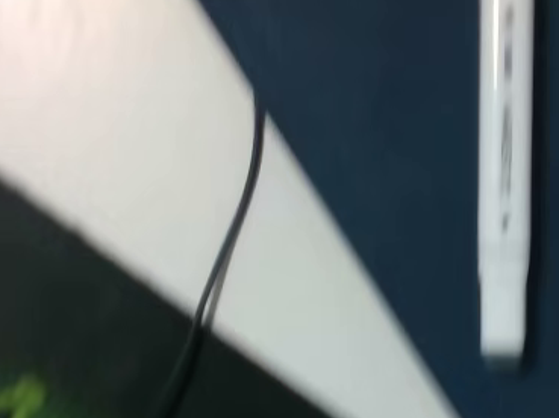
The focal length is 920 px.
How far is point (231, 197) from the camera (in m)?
0.313
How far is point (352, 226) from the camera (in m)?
0.299
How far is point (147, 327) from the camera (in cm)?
31.8
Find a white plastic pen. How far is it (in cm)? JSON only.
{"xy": [503, 44], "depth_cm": 27.4}
